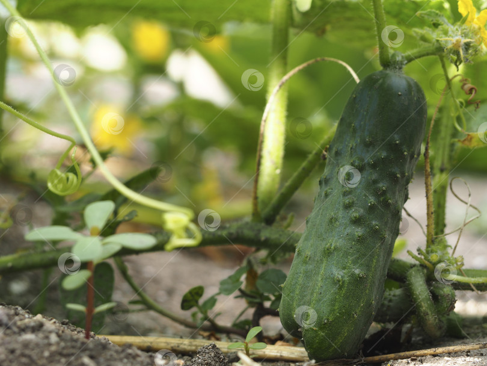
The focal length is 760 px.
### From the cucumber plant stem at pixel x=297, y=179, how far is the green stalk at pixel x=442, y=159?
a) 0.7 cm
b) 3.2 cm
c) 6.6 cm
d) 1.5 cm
c) 6.6 cm

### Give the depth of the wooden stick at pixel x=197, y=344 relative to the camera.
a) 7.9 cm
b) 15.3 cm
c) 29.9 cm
c) 29.9 cm

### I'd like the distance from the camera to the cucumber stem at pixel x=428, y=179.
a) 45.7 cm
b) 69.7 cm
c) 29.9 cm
c) 29.9 cm

